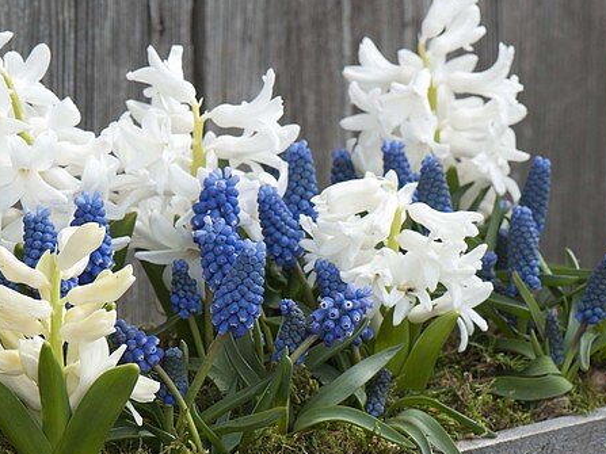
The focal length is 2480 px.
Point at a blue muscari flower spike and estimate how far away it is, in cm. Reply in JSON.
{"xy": [239, 292], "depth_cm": 120.8}
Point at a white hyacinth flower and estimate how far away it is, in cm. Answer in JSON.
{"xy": [441, 99], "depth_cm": 138.2}
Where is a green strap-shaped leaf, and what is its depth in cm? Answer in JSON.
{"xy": [94, 420], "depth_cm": 117.7}
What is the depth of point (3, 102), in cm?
122.2
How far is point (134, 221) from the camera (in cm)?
127.8
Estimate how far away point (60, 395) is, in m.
1.172
